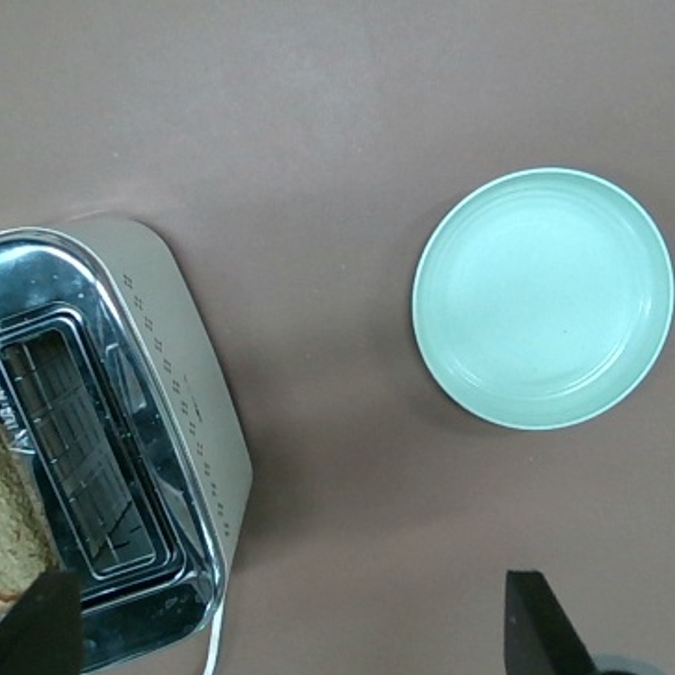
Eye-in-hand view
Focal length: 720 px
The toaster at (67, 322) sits two hundred forty-nine millimetres from the gripper's fingertips.
